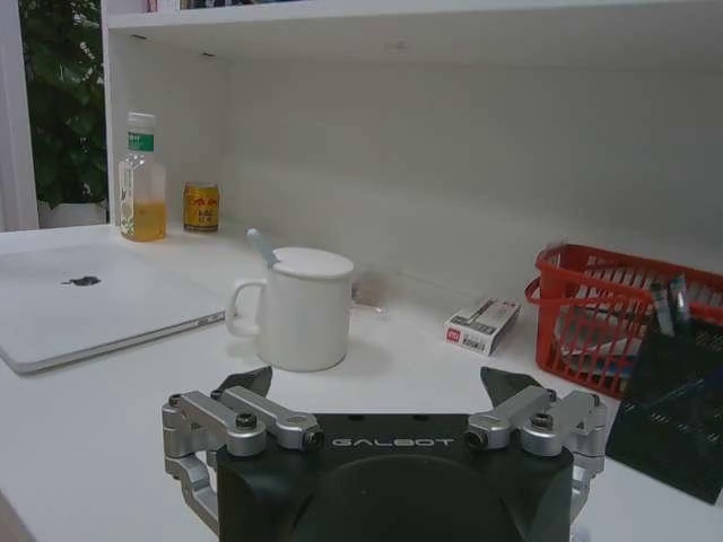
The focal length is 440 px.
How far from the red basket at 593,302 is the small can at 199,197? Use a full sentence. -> Measured in 3D, the distance from the small can at 199,197 to the red basket at 593,302 is 66.0 centimeters.
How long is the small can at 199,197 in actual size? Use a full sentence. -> At full length, the small can at 199,197 measures close to 8.5 centimeters.
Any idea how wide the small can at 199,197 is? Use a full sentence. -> The breadth of the small can at 199,197 is about 6.0 centimeters.
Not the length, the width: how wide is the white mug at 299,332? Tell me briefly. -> For the white mug at 299,332, the width is 11.1 centimeters.
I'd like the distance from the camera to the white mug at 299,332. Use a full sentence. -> Relative to the camera, the white mug at 299,332 sits at a depth of 39.6 centimeters.
